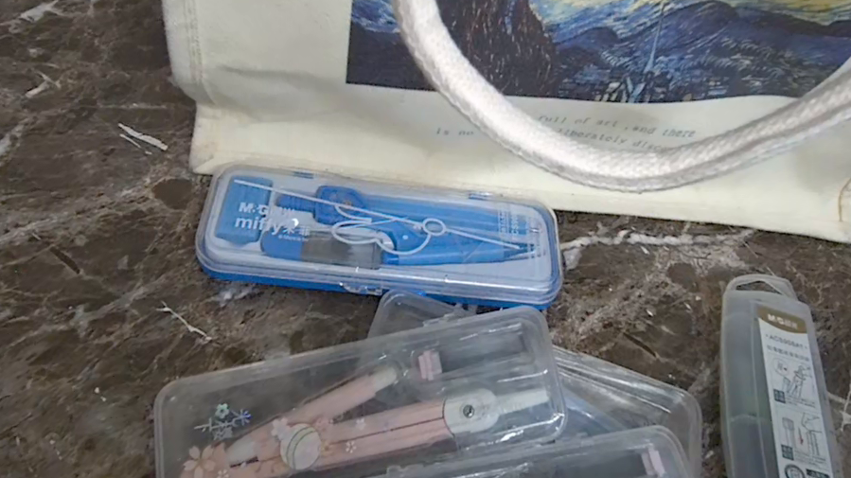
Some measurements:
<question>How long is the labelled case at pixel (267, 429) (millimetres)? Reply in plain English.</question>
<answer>That's around 137 mm.</answer>
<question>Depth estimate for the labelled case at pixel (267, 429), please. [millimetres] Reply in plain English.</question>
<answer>Looks like 213 mm.</answer>
